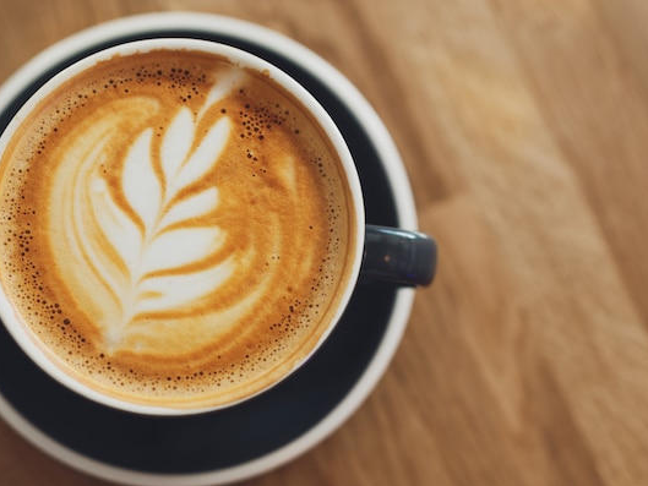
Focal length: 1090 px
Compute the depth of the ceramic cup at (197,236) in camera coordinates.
304 mm, roughly.
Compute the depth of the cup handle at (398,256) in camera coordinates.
304 mm, roughly.
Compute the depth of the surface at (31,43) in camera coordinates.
367 mm, roughly.
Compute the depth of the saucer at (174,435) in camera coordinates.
340 mm, roughly.
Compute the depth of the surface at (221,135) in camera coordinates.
306 mm, roughly.
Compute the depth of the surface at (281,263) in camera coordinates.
306 mm, roughly.
